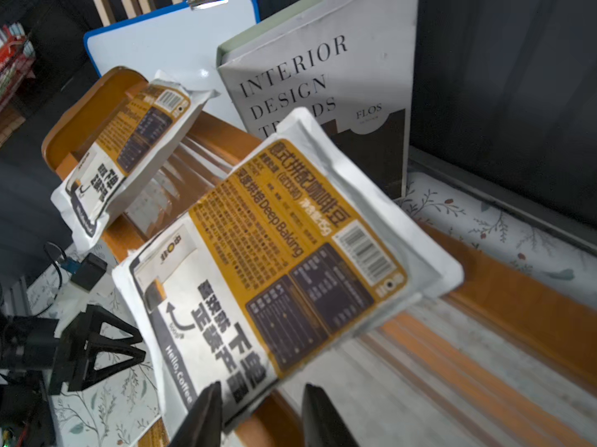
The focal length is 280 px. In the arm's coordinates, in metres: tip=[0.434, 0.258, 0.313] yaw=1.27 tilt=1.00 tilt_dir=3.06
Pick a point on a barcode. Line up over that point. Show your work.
Barcode: at (356, 242)
Going straight down, the gripper lands at: (267, 401)
Offset right in the image ≈ 0.037 m
Offset up in the image ≈ 0.044 m
Image right, in the arm's axes = (cos(yaw), sin(yaw)) = (cos(1.27), sin(1.27)) = (0.296, 0.955)
Image up, in the arm's axes = (-sin(yaw), cos(yaw)) = (-0.955, 0.296)
Move = offset right * image right + offset up * image up = 0.037 * (0.296, 0.955) + 0.044 * (-0.955, 0.296) = (-0.031, 0.048) m
Target = tip + move = (0.434, 0.258) + (-0.031, 0.048) = (0.403, 0.306) m
Distance to move = sqrt((-0.031)^2 + 0.048^2) = 0.057 m
Already lined up (within 0.02 m)? 0.057 >= 0.02, so no
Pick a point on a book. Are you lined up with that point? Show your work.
Book: at (328, 59)
Going straight down, the gripper lands at: (267, 401)
Offset right in the image ≈ 0.039 m
Offset up in the image ≈ 0.254 m
Image right, in the arm's axes = (cos(yaw), sin(yaw)) = (cos(1.27), sin(1.27)) = (0.296, 0.955)
Image up, in the arm's axes = (-sin(yaw), cos(yaw)) = (-0.955, 0.296)
Move = offset right * image right + offset up * image up = 0.039 * (0.296, 0.955) + 0.254 * (-0.955, 0.296) = (-0.231, 0.112) m
Target = tip + move = (0.434, 0.258) + (-0.231, 0.112) = (0.203, 0.370) m
Distance to move = sqrt((-0.231)^2 + 0.112^2) = 0.257 m
Lined up (within 0.02 m)? 0.257 >= 0.02, so no
